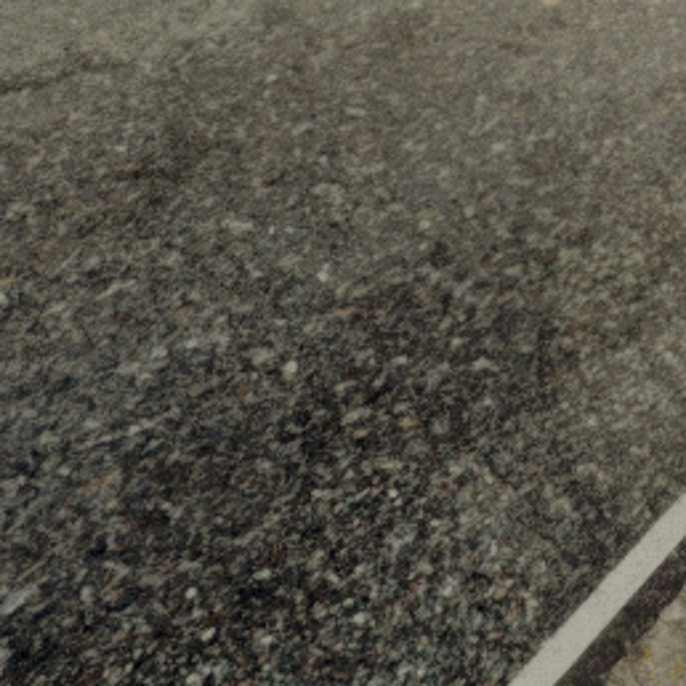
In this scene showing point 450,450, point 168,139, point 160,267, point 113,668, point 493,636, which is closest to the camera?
point 113,668

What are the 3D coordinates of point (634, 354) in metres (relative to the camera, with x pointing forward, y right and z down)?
(5.32, 1.91, 0.07)

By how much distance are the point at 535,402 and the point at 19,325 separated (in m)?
2.94

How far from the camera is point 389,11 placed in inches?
263

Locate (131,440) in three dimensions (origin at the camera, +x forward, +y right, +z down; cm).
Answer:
(464, -106, 50)

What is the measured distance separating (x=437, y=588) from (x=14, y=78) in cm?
423

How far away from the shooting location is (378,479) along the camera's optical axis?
4.70 m

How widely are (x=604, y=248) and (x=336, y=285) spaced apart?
1932mm

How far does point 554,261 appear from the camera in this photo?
18.4ft

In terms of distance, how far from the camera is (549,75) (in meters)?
6.53

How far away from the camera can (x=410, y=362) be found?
5.08m

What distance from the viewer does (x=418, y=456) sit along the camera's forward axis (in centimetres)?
480

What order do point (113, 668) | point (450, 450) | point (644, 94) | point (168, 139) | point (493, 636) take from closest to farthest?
point (113, 668)
point (493, 636)
point (450, 450)
point (168, 139)
point (644, 94)

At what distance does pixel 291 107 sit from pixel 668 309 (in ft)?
9.72

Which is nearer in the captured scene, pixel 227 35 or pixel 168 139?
pixel 168 139

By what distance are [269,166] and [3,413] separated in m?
2.23

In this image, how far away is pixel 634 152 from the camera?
622cm

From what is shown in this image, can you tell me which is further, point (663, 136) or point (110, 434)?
point (663, 136)

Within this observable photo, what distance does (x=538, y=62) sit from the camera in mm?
6588

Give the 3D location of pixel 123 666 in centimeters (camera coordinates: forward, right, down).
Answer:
(412, -96, 147)

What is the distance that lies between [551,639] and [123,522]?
7.43 ft

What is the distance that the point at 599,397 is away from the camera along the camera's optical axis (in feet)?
16.8

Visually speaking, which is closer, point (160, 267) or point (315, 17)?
point (160, 267)
